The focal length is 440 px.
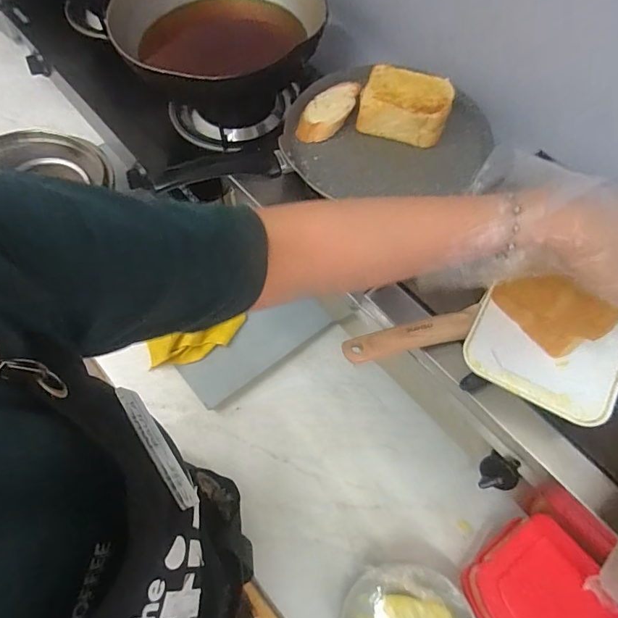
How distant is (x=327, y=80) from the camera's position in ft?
2.246

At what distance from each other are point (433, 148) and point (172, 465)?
0.569 m

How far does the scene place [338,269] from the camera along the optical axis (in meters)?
0.328

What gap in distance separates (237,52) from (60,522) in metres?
0.804

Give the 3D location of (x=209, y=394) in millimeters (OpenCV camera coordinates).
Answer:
(-148, 129, 623)

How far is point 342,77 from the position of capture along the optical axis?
68.8cm

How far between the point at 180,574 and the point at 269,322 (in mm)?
472

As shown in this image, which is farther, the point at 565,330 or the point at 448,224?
the point at 565,330

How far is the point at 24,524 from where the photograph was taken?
0.163 meters

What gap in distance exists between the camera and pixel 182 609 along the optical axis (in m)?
0.230

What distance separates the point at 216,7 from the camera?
2.550 feet

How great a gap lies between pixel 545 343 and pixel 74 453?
43.8 centimetres

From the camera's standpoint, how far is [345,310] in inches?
27.01

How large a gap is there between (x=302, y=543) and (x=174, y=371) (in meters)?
0.310

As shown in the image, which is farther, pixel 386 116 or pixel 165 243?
pixel 386 116

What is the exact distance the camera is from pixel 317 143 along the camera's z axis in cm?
64.7

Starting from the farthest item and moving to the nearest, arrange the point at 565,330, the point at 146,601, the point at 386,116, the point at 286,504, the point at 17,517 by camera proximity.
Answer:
the point at 386,116 > the point at 286,504 > the point at 565,330 > the point at 146,601 > the point at 17,517

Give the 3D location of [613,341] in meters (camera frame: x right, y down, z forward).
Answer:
(0.307, 0.037, 0.460)

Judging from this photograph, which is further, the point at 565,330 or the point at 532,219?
the point at 565,330

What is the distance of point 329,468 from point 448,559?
0.187 metres

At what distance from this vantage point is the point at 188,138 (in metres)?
0.776

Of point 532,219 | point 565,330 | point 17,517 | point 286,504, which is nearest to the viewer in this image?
point 17,517

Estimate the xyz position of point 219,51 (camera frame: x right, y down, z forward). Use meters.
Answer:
(-0.154, -0.423, 0.791)
